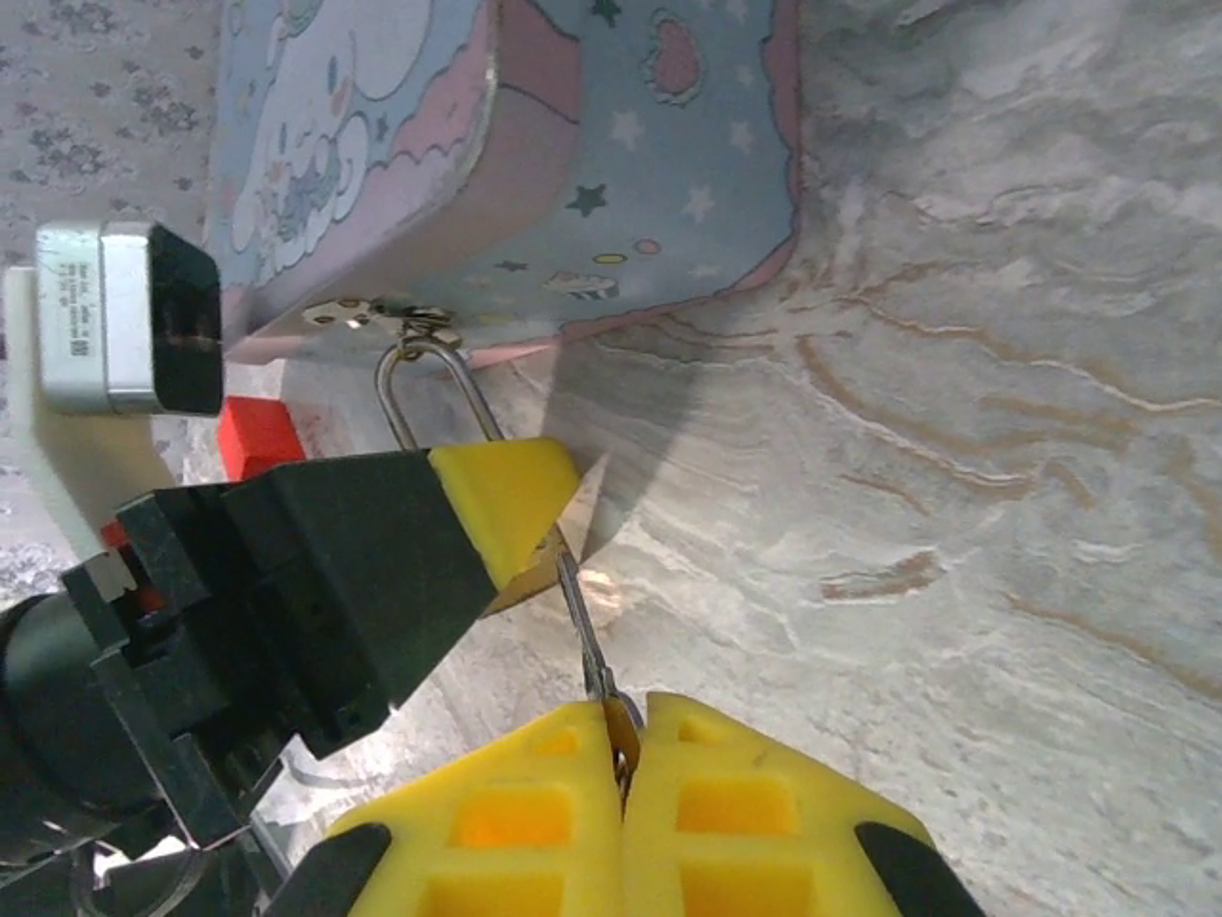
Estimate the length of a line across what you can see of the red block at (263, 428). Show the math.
Real span ≈ 3.7 cm
Opposite edges: (219, 444), (291, 419)
Span in pixels = √((291 − 219)² + (444 − 419)²) = 76 px
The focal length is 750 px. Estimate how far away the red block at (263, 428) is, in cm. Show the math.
Distance from the camera = focal length × real span ÷ span in pixels = 750 × 3.7 ÷ 76 = 36.5 cm
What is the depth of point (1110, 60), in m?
0.11
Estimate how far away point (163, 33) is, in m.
0.62
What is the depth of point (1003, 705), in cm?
11.6
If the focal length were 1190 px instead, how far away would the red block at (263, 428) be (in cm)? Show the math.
Distance from the camera = focal length × real span ÷ span in pixels = 1190 × 3.7 ÷ 76 = 57.9 cm
